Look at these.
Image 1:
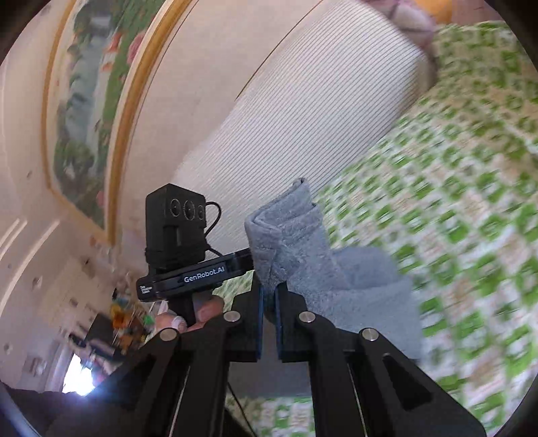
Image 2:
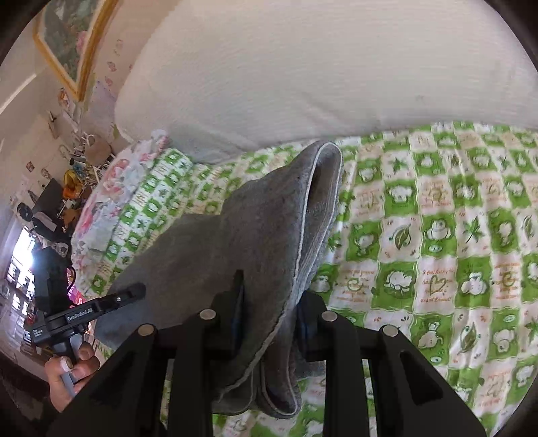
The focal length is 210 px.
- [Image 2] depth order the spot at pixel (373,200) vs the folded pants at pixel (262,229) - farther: The spot at pixel (373,200).
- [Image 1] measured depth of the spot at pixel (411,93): 35 centimetres.
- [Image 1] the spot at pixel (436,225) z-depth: 20 centimetres.
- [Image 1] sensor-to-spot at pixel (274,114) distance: 51 centimetres.
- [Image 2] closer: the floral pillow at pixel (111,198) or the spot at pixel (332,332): The spot at pixel (332,332).
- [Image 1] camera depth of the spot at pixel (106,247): 153 centimetres.
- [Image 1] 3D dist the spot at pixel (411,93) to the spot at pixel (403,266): 45 centimetres.
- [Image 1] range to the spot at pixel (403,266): 22 centimetres.
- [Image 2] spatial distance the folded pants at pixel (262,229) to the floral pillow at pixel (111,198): 44 centimetres.
